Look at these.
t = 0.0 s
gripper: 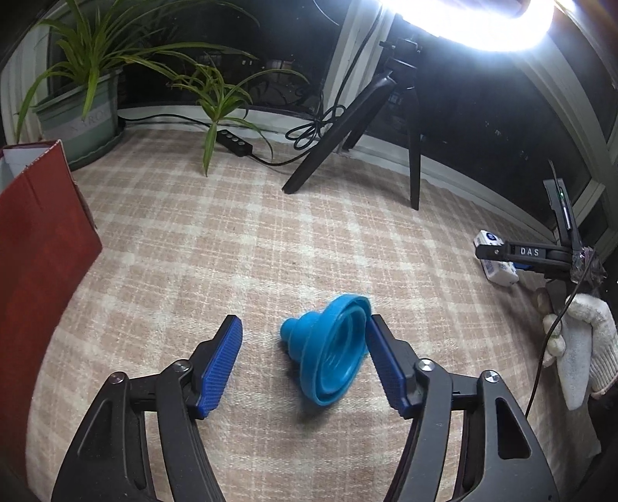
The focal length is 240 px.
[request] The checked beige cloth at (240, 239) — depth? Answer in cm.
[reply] 18.9 centimeters
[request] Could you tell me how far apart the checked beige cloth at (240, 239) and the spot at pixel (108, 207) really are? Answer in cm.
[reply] 14.9 centimeters
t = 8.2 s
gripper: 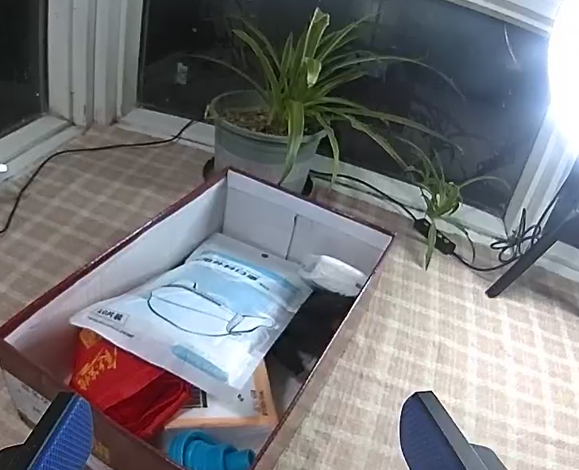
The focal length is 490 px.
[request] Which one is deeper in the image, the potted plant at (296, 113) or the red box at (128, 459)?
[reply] The potted plant
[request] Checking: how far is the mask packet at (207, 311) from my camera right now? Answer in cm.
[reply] 35.0 centimeters
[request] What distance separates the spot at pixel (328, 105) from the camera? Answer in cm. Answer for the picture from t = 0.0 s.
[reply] 29.3 centimeters
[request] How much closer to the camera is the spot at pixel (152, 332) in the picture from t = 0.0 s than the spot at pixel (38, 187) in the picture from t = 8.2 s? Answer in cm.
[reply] 46.6 centimeters
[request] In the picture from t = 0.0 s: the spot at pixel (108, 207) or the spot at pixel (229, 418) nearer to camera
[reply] The spot at pixel (229, 418)
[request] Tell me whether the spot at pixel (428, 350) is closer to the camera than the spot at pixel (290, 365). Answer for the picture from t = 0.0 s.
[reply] Nope
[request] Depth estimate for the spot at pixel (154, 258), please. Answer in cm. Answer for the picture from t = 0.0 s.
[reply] 15.7 centimeters
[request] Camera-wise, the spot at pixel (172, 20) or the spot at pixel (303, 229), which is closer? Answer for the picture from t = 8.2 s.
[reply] The spot at pixel (303, 229)
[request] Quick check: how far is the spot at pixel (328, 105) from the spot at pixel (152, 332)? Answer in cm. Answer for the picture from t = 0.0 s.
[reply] 34.3 centimeters
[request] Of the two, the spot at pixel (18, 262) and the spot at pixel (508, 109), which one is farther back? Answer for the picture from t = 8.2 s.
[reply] The spot at pixel (508, 109)
